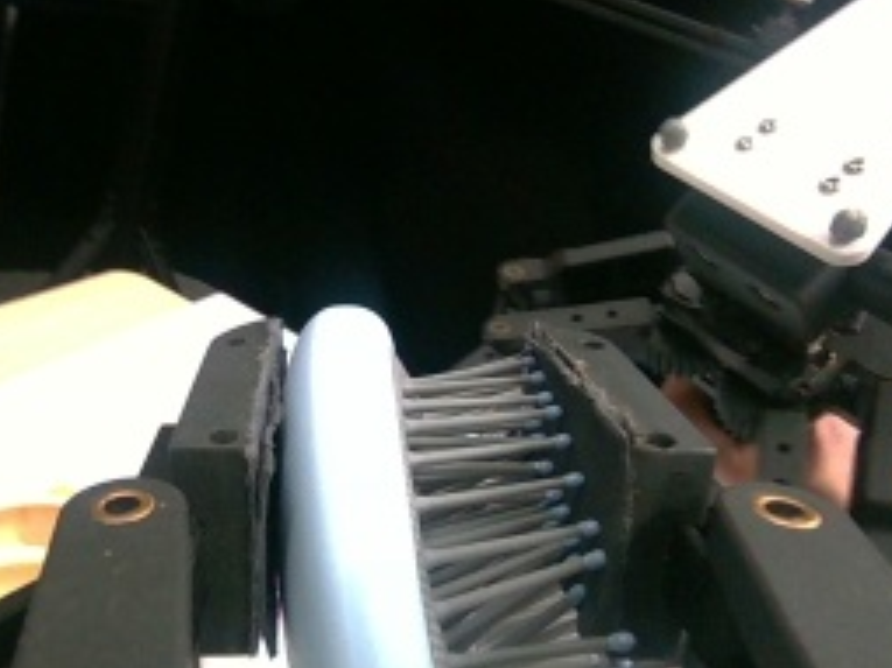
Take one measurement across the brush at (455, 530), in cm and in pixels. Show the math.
True span ≈ 3.5 cm
Opposite edges: (286, 535), (597, 526)
Apparent span = √((597 - 286)² + (535 - 526)²) = 311 px
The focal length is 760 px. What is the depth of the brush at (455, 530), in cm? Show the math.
Depth = focal length × true span / apparent span = 760 × 3.5 / 311 = 8.6 cm
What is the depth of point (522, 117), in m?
1.260
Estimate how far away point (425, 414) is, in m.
0.107
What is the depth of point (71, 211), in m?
1.604
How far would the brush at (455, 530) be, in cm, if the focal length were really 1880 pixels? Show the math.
Depth = focal length × true span / apparent span = 1880 × 3.5 / 311 = 21.2 cm
